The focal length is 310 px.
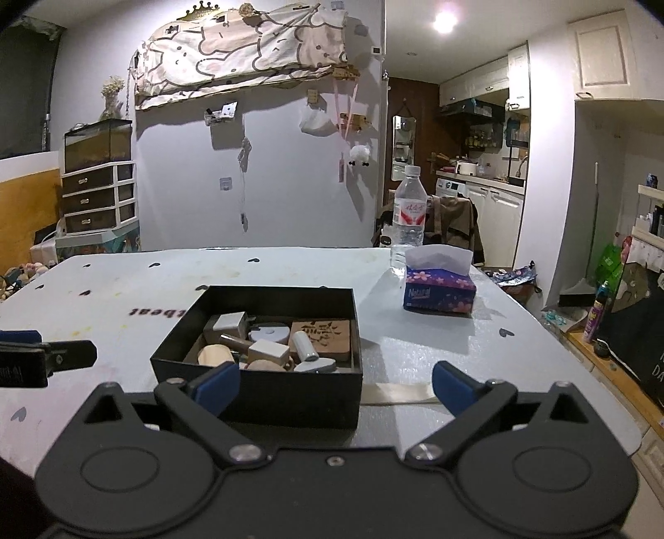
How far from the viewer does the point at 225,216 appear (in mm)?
1270

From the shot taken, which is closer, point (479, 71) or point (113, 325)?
point (113, 325)

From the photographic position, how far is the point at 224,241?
130.8cm

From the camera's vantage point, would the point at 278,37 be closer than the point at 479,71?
Yes

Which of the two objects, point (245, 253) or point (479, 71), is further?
point (479, 71)

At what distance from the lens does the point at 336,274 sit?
0.620 meters

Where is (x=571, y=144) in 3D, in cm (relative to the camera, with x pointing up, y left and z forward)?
(75.6, -122.5, 115.1)

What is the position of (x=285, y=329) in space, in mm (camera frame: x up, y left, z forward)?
(-54, 68, 392)

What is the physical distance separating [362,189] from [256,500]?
131.4cm

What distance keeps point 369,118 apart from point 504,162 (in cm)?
201.3

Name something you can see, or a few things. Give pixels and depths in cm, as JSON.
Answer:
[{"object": "pale table", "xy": [436, 344], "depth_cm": 39.9}, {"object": "purple tissue box", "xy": [439, 288], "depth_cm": 46.5}]

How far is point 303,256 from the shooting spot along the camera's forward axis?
2.353 ft

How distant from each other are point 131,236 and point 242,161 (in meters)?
0.625

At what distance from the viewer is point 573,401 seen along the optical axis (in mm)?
66

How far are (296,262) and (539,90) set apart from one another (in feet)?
6.040

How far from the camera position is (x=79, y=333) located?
1.199ft

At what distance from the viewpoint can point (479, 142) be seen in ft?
9.165

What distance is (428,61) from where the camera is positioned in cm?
214.3
